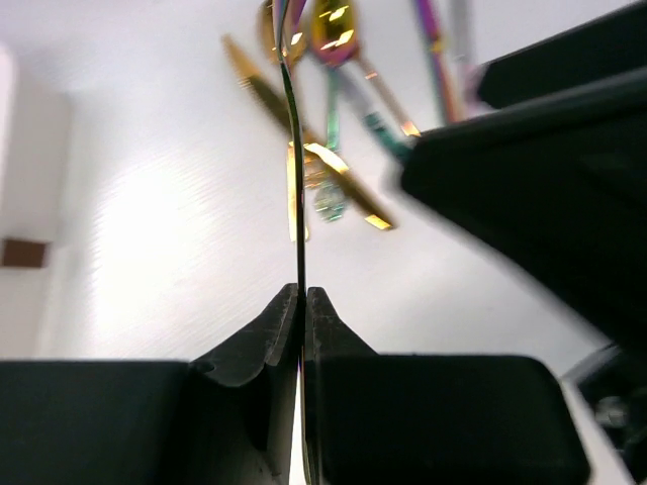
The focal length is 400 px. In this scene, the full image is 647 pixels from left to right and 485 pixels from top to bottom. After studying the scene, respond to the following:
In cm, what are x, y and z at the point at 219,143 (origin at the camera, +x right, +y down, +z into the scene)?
(-8.5, -9.0, 33.7)

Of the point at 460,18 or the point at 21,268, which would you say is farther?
the point at 460,18

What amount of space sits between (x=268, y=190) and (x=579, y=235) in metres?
0.291

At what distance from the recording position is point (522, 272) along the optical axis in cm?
7.5

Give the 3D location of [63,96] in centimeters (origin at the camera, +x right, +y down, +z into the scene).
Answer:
(-21.0, -12.5, 32.1)

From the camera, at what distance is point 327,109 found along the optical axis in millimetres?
350

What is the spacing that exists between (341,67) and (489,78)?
0.810 feet

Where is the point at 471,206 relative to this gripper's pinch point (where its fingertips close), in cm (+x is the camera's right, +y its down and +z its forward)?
(3.4, -2.5, -7.5)

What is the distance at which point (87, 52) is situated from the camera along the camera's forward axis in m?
0.327

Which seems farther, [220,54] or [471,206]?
[220,54]

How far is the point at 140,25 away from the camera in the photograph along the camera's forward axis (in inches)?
13.14

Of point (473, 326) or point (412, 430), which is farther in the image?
point (473, 326)

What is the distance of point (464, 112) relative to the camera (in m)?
0.365

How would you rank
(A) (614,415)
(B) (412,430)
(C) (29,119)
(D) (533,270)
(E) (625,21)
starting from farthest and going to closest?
(A) (614,415) > (C) (29,119) > (E) (625,21) > (D) (533,270) > (B) (412,430)

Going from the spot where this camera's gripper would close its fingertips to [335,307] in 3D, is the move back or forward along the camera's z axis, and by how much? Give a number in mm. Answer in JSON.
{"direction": "forward", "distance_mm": 193}

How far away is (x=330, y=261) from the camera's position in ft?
1.126

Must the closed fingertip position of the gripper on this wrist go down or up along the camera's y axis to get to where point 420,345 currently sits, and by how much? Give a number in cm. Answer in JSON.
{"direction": "down", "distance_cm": 6.8}

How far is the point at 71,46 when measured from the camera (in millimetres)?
326

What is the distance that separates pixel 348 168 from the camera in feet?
1.147

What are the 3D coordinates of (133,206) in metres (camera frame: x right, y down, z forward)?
(-0.153, -0.035, 0.325)

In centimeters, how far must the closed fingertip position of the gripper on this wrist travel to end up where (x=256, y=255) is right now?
19.3

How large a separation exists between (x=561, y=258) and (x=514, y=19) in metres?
0.409

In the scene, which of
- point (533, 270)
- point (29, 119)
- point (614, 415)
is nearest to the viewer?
point (533, 270)

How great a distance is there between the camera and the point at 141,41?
1.092 ft

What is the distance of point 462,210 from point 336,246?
0.270 meters

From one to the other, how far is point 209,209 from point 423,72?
9.12 inches

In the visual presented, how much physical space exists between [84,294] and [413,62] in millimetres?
351
